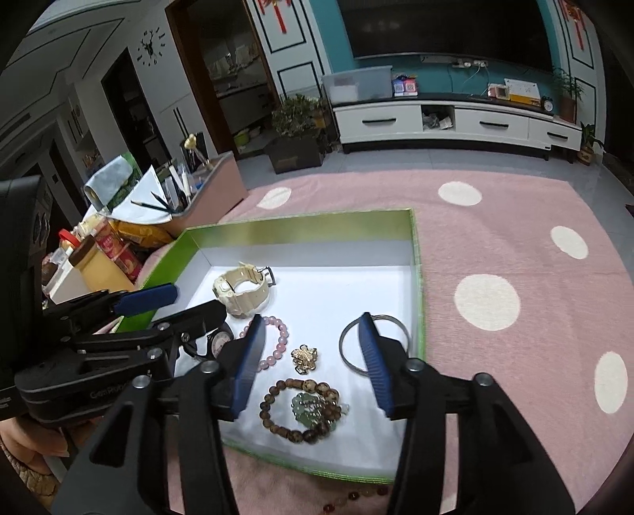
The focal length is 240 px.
<question>Out of the gold flower brooch at <304, 357> and the point at <159, 252>, which is closer in?</question>
<answer>The gold flower brooch at <304, 357></answer>
<question>Can you tell how far the point at <355, 409> is from the camera? Report lengths in cm.</question>
<answer>~15.9 cm</answer>
<question>Is it the case that the point at <272, 101> is closer to the camera than the point at <326, 329>? Return a boolean.</question>
<answer>False</answer>
<question>Which one is deeper in the image, the point at <435, 201> or the point at <278, 130>?</question>
<answer>The point at <278, 130></answer>
